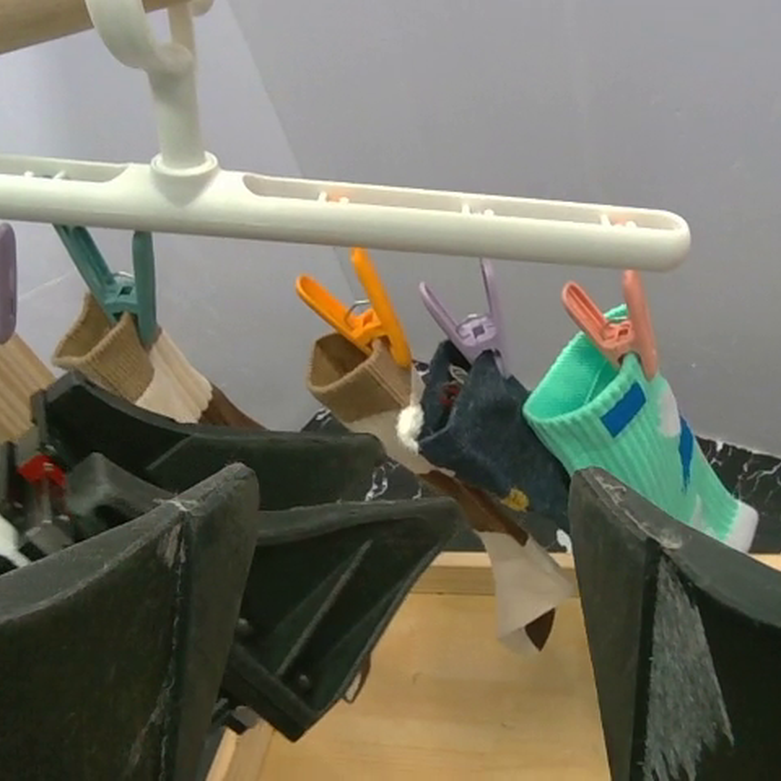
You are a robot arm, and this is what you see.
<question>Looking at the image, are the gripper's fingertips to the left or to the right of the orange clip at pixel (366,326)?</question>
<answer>Right</answer>
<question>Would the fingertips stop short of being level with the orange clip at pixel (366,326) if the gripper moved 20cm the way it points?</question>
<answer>No</answer>
